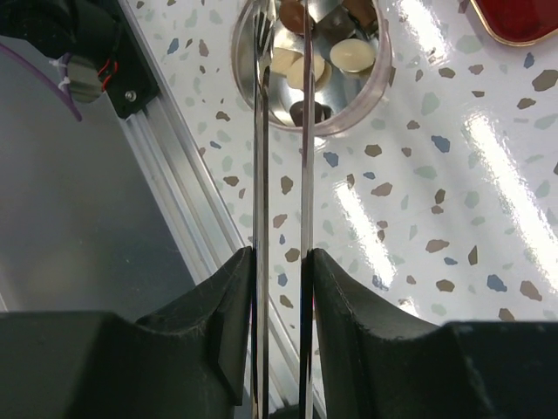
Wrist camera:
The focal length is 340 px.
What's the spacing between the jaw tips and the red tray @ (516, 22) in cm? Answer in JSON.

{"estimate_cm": 28.3}

